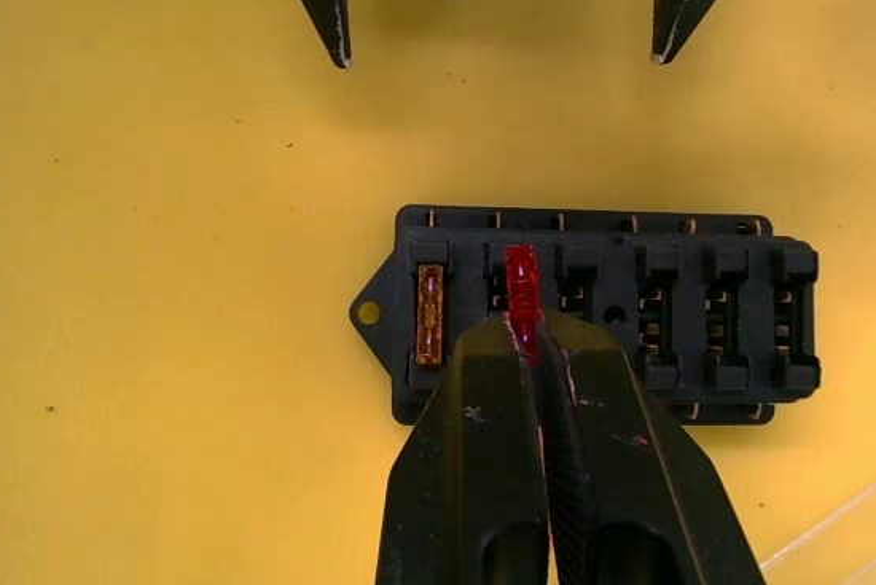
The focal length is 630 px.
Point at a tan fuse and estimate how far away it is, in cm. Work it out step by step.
Position in the image: (430, 274)
Edges: (428, 364), (430, 265)
Size in pixels = √((430 - 428)² + (364 - 265)²) = 99 px
Actual size ≈ 1.9 cm
Distance = focal length × actual size / size in pixels = 630 × 1.9 / 99 = 12.1 cm
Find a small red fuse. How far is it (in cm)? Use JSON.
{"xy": [520, 259], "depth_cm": 10.4}
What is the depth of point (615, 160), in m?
0.15
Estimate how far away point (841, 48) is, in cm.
16.0
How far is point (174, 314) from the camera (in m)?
0.14
